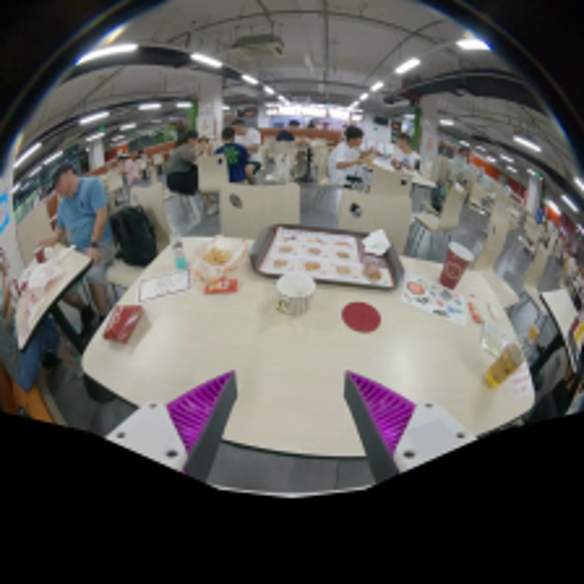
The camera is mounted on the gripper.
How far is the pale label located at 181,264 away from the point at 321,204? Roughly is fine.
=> That's roughly 3.2 meters.
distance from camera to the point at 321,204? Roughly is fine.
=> Looks like 3.4 meters.
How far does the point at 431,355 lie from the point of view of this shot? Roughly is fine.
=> Close to 0.4 meters.
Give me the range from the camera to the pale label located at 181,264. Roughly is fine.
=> I'd say 0.6 meters.
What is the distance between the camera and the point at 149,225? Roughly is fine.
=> About 1.2 meters.
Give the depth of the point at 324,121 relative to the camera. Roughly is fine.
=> Estimated at 5.9 meters.
